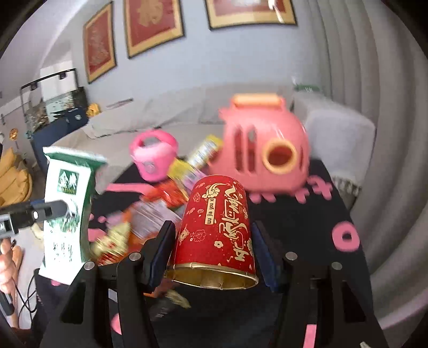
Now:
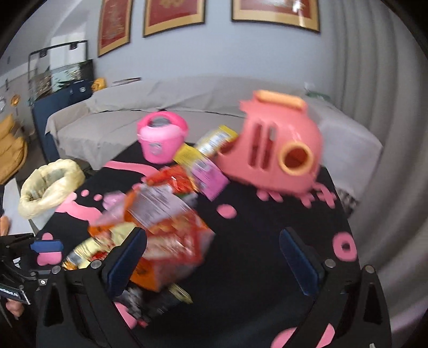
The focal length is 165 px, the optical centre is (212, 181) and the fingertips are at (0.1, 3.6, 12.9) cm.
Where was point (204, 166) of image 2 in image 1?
[194, 177]
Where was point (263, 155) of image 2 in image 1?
[248, 158]
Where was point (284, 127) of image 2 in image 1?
[263, 128]
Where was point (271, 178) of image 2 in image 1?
[260, 179]
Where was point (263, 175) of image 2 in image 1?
[252, 178]
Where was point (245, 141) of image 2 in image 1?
[228, 148]
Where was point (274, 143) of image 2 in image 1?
[255, 145]
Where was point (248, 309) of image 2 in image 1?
[244, 311]
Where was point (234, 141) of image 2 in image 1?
[219, 149]
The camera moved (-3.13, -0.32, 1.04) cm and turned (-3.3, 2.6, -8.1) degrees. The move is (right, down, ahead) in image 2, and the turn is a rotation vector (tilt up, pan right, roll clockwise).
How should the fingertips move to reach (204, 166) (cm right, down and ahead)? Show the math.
Match in image 1: (194, 177)
Lens distortion: small
With the camera's turn undone = (194, 177) rotated by (3.3, -2.6, 8.1) degrees = (188, 164)
Shift in x = 188 - 204 = -16 px
Pixels from centre = 188 - 212 = -24 px
Depth = (focal length * move right - pixels from centre * move ahead) / shift = (165 * (-3.13) - (-24) * 1.04) / (-16) = (-516.45 - (-24.96)) / (-16) = -491.49 / (-16) = 30.7 cm
Right of the camera: about -1.6 cm
Down from the camera: about -2.9 cm
Offset = (right, down, depth) - fingertips = (-1.6, -2.9, 30.7) - (0.1, 3.6, 12.9) = (-1.7, -6.5, 17.8) cm
Between the fingers? no
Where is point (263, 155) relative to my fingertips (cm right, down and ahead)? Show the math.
Match in image 1: (248, 158)
Lens distortion: too large to triangulate
Depth by eye: about 26.0 cm
Right of the camera: about 8.4 cm
Down from the camera: about -4.3 cm
Offset = (right, down, depth) - fingertips = (8.4, -4.3, 26.0) - (0.1, 3.6, 12.9) = (8.3, -7.9, 13.1) cm
Between the fingers? no
